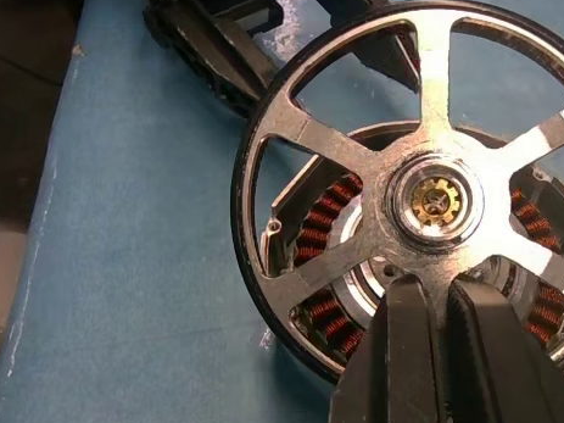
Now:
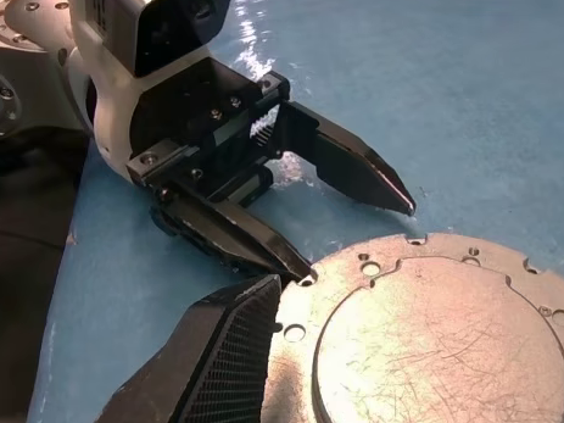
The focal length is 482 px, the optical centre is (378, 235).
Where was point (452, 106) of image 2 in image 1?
out of view
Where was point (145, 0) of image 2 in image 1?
out of view
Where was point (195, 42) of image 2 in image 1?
out of view
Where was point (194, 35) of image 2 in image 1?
out of view
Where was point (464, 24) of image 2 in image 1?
out of view
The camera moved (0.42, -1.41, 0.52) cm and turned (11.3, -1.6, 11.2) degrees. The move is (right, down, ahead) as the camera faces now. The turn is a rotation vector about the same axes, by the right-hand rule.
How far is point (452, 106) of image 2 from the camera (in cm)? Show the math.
In image 1: out of view, so can't triangulate
Depth ≈ 26.7 cm
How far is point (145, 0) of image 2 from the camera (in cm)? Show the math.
In image 1: out of view, so can't triangulate
Depth ≈ 13.7 cm
